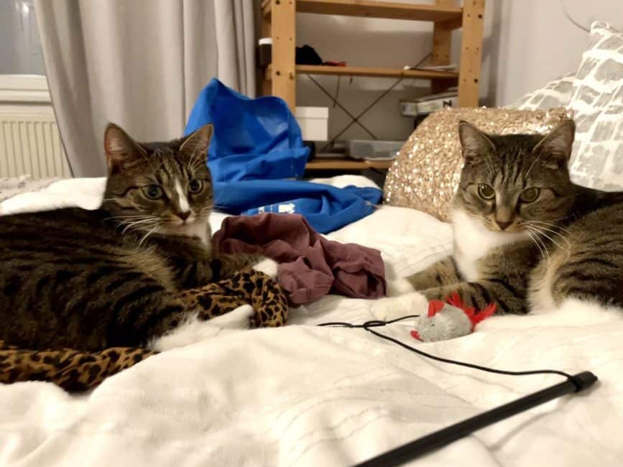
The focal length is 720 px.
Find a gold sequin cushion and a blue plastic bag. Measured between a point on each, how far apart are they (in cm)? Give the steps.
Gold sequin cushion: at (443, 154), depth ≈ 107.3 cm
Blue plastic bag: at (269, 160), depth ≈ 118.4 cm
Offset in the image plane ≈ 27.7 cm
Depth offset = 118.4 − 107.3 = 11.1 cm
Total distance = √(offset in the image plane² + depth offset²) = √(27.7² + 11.1²) = 29.8 cm
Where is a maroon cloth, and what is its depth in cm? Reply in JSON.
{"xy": [305, 257], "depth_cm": 80.0}
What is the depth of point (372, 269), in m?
0.796
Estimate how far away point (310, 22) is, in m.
1.595
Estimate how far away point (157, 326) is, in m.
0.644
